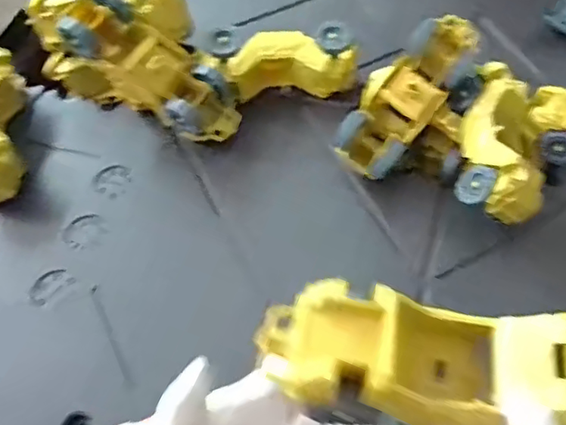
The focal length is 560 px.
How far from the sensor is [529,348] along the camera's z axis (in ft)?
0.826

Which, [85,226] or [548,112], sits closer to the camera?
[548,112]

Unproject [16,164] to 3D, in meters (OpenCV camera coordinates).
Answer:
(-0.249, -0.045, 0.571)

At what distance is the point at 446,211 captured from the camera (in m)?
0.535

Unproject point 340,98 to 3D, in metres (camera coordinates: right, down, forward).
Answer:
(0.064, -0.124, 0.612)

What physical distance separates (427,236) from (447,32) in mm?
199

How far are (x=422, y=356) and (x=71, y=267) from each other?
0.378m

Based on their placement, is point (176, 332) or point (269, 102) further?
point (269, 102)

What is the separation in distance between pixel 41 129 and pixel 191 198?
194 mm

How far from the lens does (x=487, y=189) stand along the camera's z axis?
1.557ft

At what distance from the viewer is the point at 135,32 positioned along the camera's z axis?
55.7 centimetres

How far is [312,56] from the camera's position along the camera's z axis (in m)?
0.570

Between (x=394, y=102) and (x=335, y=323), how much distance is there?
0.315 m

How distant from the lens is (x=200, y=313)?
20.51 inches

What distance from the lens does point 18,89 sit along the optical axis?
648 mm

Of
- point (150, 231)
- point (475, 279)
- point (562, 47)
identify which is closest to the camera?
point (475, 279)

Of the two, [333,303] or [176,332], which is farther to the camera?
[176,332]

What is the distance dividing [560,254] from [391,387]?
343 mm

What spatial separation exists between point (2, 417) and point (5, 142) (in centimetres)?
24.2

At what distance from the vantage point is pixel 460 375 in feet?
0.901

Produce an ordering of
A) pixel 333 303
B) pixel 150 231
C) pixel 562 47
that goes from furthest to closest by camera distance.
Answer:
pixel 562 47, pixel 150 231, pixel 333 303

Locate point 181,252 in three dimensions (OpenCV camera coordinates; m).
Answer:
(-0.092, 0.038, 0.541)

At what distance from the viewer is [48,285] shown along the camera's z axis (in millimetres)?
541
